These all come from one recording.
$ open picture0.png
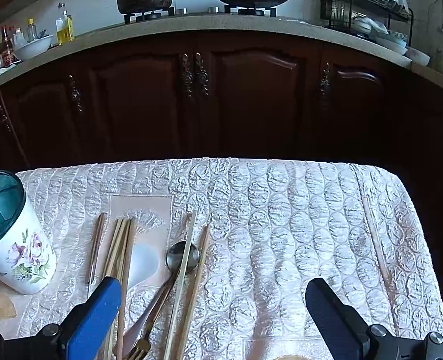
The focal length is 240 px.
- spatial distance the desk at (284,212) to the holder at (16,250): 34.6 centimetres
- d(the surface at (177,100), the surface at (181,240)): 57.2 centimetres
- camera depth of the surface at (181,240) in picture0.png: 29.6 centimetres
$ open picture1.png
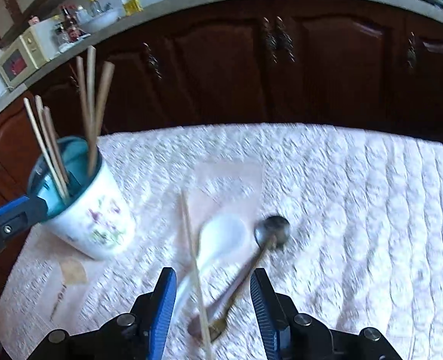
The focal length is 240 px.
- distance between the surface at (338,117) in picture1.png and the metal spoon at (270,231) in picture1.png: 64.7 centimetres
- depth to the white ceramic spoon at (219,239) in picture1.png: 27.0 centimetres
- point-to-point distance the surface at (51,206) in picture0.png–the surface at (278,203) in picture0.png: 36.1 centimetres
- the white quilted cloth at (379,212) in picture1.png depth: 23.5 centimetres
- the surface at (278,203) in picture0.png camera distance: 31.9 centimetres
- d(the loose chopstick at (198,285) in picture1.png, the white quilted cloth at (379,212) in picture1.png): 23.0 centimetres
